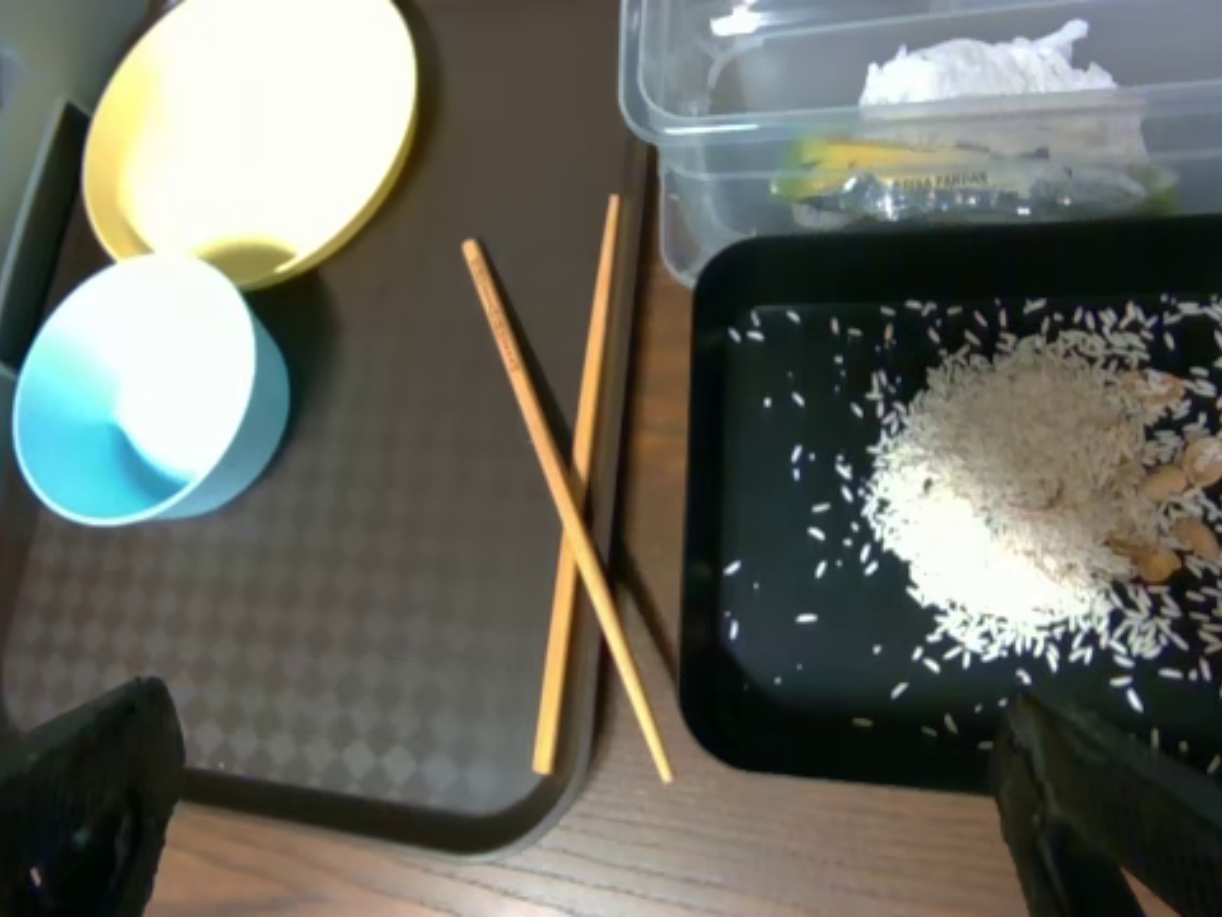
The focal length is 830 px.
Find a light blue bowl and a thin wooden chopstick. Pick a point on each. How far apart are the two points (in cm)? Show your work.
Light blue bowl: pixel (151, 416), depth ~ 39.1 cm
Thin wooden chopstick: pixel (546, 447), depth ~ 33.3 cm
Offset across the image ~ 19.1 cm
Depth offset = 39.1 - 33.3 = 5.8 cm
Total distance = sqrt(offset across the image**2 + depth offset**2) = sqrt(19.1**2 + 5.8**2) = 20.0 cm
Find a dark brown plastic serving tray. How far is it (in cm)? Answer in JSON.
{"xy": [332, 612], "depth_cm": 34.7}
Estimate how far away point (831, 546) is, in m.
0.306
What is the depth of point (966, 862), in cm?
27.2
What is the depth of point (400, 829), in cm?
31.7
